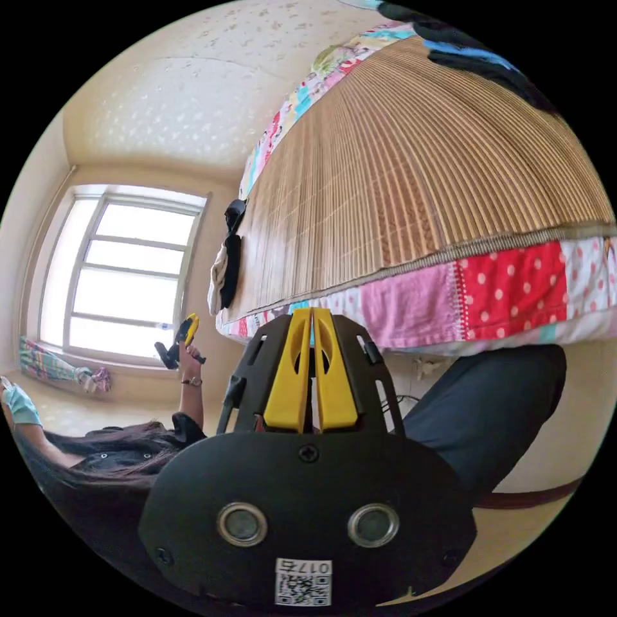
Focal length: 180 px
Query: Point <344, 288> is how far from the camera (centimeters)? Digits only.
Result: 24.8
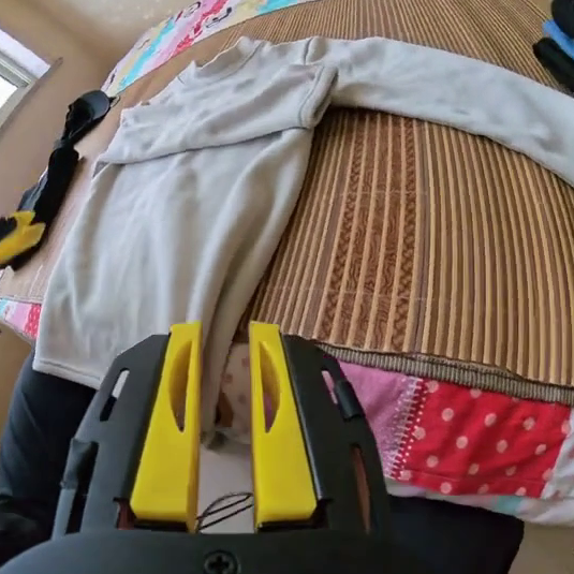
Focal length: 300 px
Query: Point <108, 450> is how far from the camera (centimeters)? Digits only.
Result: 5.7
